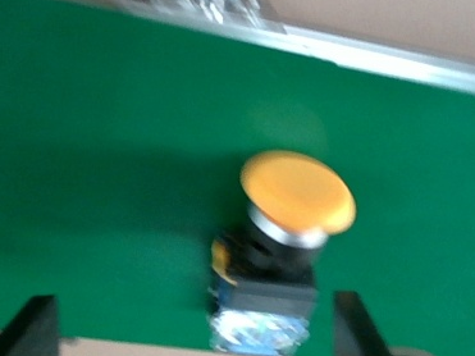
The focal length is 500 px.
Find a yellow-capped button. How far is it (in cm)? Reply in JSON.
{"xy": [295, 190], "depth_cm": 18.3}
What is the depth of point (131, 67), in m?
0.169
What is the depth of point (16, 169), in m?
0.183
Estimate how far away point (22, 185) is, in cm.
18.6
